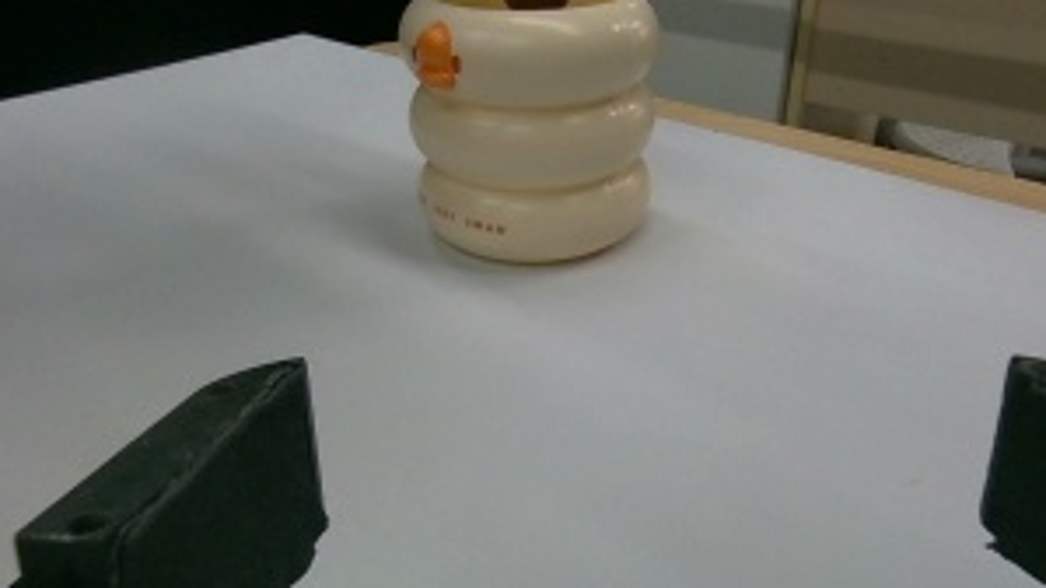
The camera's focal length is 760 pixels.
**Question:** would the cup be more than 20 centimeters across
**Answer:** Nope.

